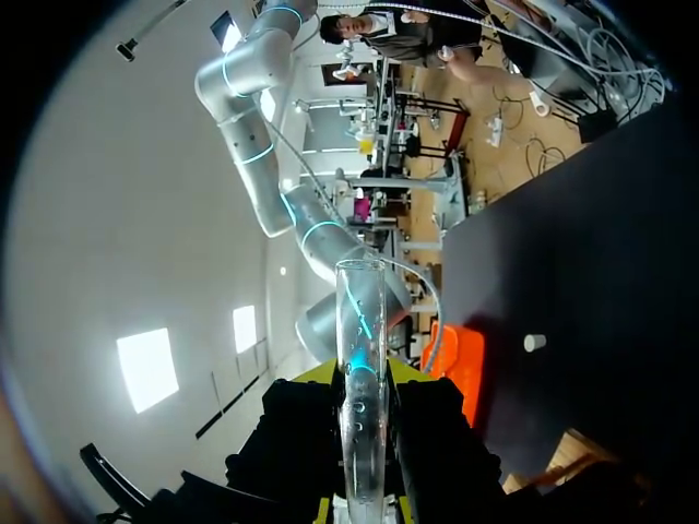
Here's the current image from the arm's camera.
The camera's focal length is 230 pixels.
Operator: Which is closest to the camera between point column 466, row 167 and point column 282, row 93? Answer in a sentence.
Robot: Between point column 466, row 167 and point column 282, row 93, the one more in the foreground is point column 466, row 167.
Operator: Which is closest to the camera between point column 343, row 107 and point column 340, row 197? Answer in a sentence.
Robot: Between point column 343, row 107 and point column 340, row 197, the one more in the foreground is point column 340, row 197.
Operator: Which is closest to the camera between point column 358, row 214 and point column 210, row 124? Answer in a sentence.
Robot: Between point column 358, row 214 and point column 210, row 124, the one more in the foreground is point column 210, row 124.
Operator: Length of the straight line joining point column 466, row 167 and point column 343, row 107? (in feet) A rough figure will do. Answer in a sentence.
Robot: A string stretched from point column 466, row 167 to point column 343, row 107 would measure 12 ft.
